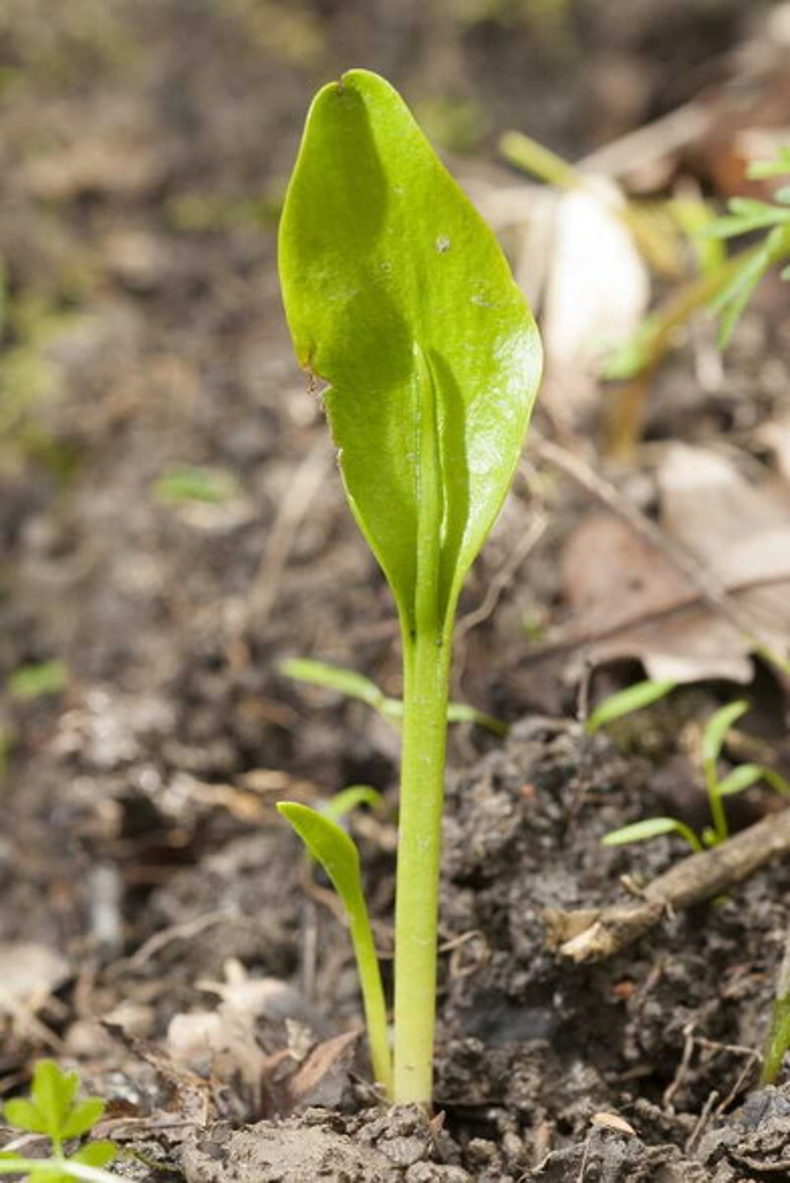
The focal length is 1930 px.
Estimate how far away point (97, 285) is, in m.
0.33
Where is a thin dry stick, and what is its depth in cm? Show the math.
Location: (653, 539)
Edge pixels: (541, 440), (768, 643)
Span in the image = √((768 - 541)² + (643 - 440)²) = 305 px
Physical span ≈ 3.8 cm
Depth = focal length · physical span / span in the image = 1930 · 3.8 / 305 = 24.0 cm
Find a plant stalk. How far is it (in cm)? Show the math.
Location: (418, 863)
Edge pixels: (410, 1101), (426, 633)
Span in the image = √((426 - 410)² + (1101 - 633)²) = 468 px
Physical span ≈ 4.5 cm
Depth = focal length · physical span / span in the image = 1930 · 4.5 / 468 = 18.6 cm
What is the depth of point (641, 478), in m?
0.26
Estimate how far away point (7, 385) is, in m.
0.31
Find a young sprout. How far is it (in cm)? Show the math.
Location: (410, 442)
Edge pixels: (377, 79), (426, 1103)
Span in the image = √((426 - 377)² + (1103 - 79)²) = 1025 px
Physical span ≈ 9.7 cm
Depth = focal length · physical span / span in the image = 1930 · 9.7 / 1025 = 18.3 cm
